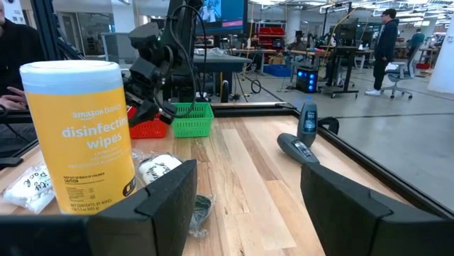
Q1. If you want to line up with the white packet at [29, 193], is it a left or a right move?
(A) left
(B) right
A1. A

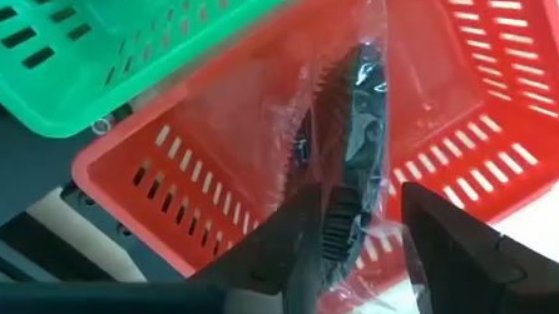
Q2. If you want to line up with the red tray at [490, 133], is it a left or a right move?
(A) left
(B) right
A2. B

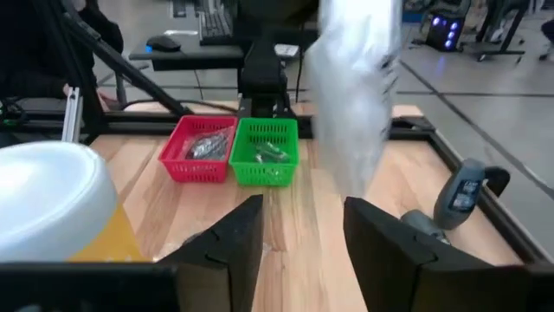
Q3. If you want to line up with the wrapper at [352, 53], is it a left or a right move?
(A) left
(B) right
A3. B

